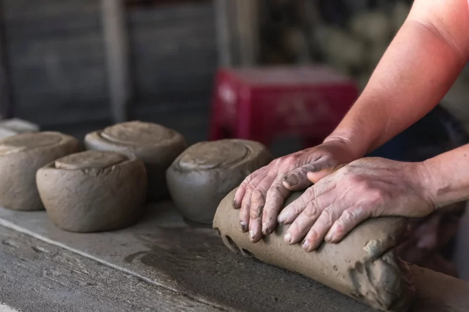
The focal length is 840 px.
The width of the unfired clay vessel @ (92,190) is 0.16 meters.
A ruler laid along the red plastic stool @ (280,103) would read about 0.39 meters.
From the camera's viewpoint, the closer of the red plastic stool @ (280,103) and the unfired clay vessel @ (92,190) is the unfired clay vessel.
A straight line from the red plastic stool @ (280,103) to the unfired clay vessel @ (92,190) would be 1.07 meters long.
